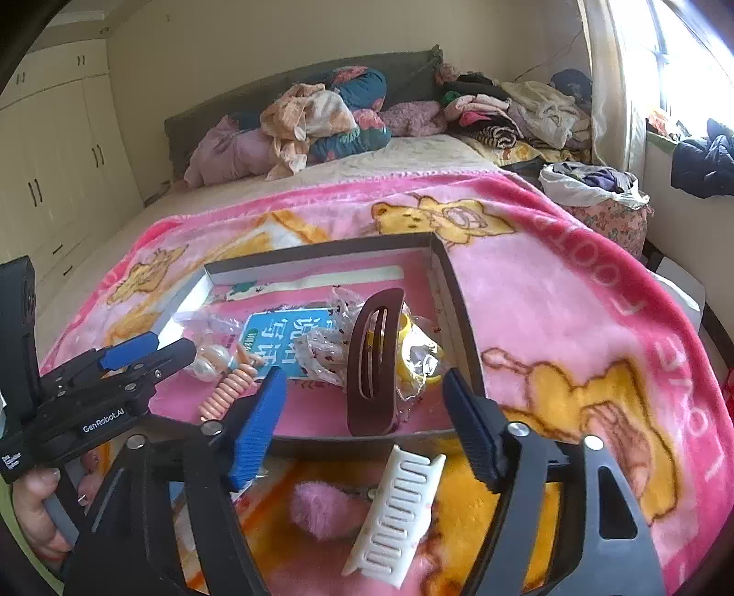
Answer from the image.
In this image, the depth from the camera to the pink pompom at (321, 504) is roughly 112 mm.
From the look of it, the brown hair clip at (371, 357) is 169 mm from the camera.
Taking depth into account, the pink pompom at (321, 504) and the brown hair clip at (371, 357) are 91 mm apart.
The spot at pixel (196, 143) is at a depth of 1621 mm.
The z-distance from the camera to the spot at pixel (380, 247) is 312 mm.
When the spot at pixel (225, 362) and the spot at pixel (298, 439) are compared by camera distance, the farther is the spot at pixel (225, 362).
